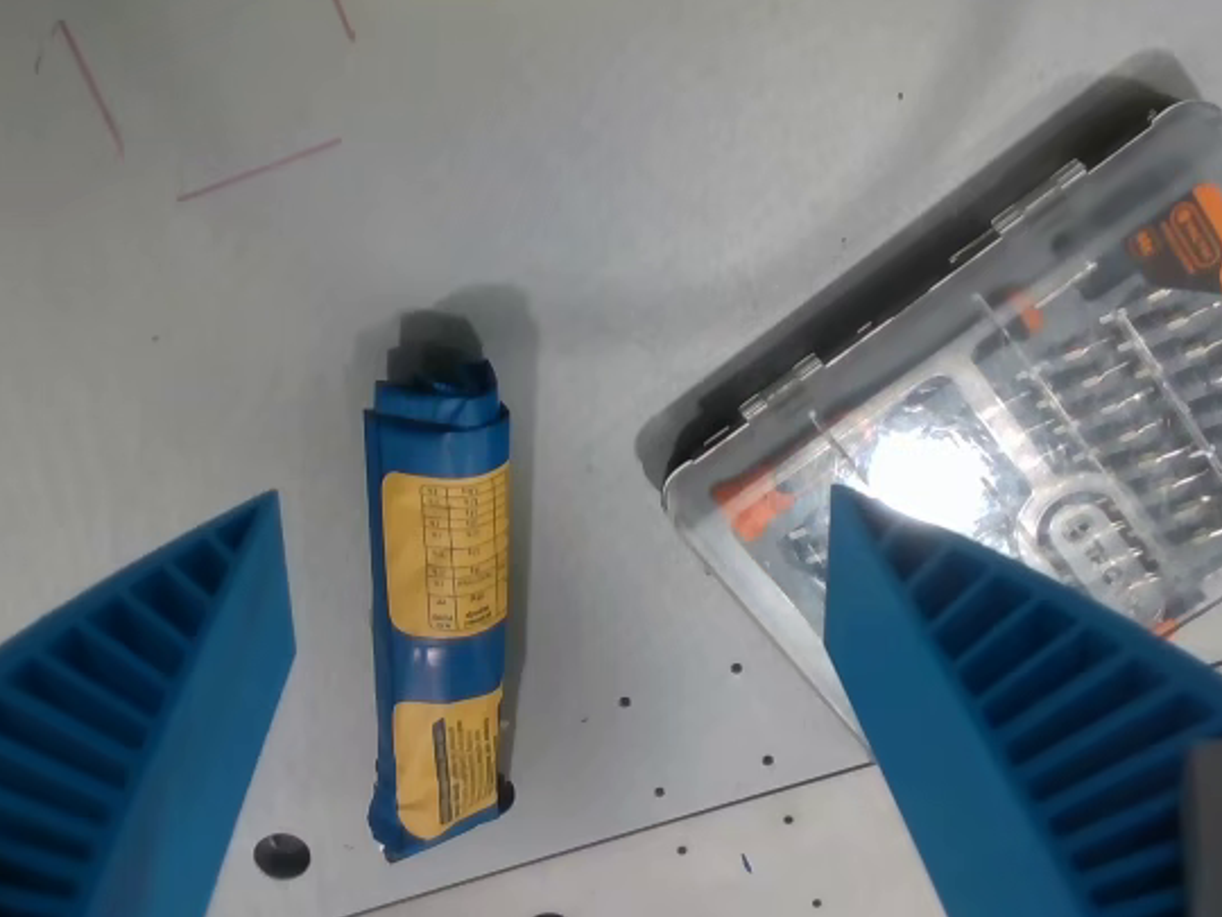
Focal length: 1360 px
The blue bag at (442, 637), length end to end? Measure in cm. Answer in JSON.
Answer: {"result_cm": 14.7}
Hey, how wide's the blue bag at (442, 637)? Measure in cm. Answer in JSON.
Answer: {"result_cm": 3.8}
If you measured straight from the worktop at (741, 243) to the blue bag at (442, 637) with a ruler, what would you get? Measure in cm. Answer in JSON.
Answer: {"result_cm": 13.4}
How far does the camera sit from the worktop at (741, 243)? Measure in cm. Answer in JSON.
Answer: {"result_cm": 36.3}
